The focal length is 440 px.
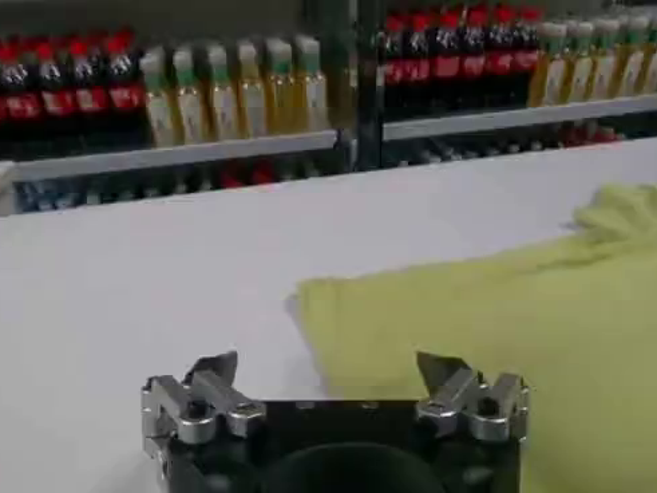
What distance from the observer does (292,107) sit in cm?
106.1

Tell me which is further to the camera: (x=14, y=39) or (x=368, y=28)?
(x=14, y=39)

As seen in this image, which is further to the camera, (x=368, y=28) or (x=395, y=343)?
(x=368, y=28)

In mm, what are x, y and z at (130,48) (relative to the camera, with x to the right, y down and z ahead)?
(-446, -444, 969)

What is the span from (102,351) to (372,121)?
0.830 metres

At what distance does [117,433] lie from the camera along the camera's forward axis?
23.6 cm

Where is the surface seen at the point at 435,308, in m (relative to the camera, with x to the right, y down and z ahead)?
(0.080, 0.047, 0.336)

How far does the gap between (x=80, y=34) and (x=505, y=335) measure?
1282 mm

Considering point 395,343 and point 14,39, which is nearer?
point 395,343

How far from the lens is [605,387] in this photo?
0.258 meters

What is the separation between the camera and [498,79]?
1155 mm

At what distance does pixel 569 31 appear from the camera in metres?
1.146

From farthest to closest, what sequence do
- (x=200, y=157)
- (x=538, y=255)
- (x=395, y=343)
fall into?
1. (x=200, y=157)
2. (x=538, y=255)
3. (x=395, y=343)

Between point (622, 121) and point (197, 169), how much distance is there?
4.394 ft

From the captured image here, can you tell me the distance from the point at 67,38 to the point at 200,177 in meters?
0.452

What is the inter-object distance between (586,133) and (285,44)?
0.988 m

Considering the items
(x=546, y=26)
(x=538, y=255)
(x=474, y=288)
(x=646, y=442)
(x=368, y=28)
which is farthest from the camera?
(x=546, y=26)

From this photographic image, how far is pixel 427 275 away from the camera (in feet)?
1.239

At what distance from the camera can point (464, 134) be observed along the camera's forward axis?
138.4 cm

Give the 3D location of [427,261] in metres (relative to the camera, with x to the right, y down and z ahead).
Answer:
(0.087, 0.014, 0.396)

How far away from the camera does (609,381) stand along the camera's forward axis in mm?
263

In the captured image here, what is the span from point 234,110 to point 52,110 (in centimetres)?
39.4

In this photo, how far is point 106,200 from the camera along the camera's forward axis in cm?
110.9
